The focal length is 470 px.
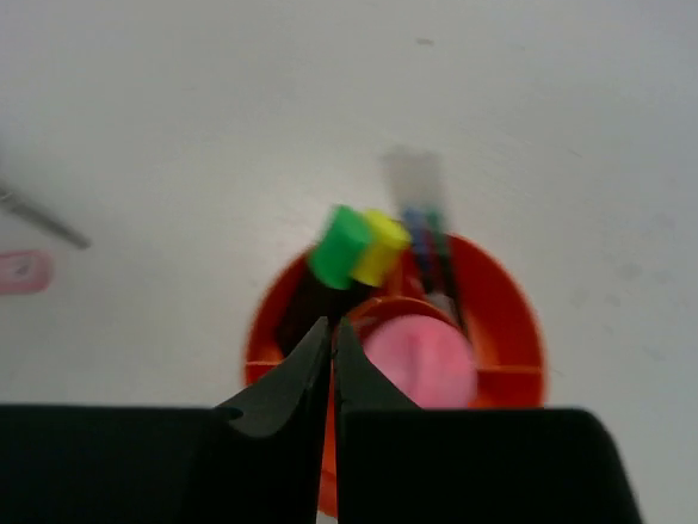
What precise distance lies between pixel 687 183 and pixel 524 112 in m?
0.135

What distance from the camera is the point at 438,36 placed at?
377 millimetres

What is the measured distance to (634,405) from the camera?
31.4 centimetres

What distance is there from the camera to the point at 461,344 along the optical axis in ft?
0.580

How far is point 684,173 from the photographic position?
35.4 centimetres

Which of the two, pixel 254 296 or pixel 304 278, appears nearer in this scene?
pixel 304 278

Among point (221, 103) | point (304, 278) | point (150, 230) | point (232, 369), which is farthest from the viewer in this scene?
point (221, 103)

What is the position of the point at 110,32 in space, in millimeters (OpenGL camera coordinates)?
(-188, 181, -372)

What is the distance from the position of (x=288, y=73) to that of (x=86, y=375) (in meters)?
0.264

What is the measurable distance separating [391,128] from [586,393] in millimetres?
236

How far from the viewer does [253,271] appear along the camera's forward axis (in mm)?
331

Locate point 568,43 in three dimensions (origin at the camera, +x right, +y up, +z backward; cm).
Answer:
(17.7, 17.6, -37.7)

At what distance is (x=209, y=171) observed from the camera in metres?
0.348

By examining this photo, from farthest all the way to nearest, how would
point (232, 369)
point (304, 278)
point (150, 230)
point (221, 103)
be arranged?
point (221, 103) → point (150, 230) → point (232, 369) → point (304, 278)

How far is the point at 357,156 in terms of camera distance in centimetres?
35.2

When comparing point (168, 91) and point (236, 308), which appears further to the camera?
point (168, 91)

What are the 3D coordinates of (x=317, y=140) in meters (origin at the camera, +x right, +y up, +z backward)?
(-0.023, 0.091, -0.355)

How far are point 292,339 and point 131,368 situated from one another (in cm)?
13.5

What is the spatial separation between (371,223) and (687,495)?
0.287 meters

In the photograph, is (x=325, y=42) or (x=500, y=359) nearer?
(x=500, y=359)

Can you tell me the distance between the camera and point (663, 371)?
0.320 m

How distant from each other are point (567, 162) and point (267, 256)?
9.28 inches

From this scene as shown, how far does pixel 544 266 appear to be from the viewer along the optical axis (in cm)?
33.6
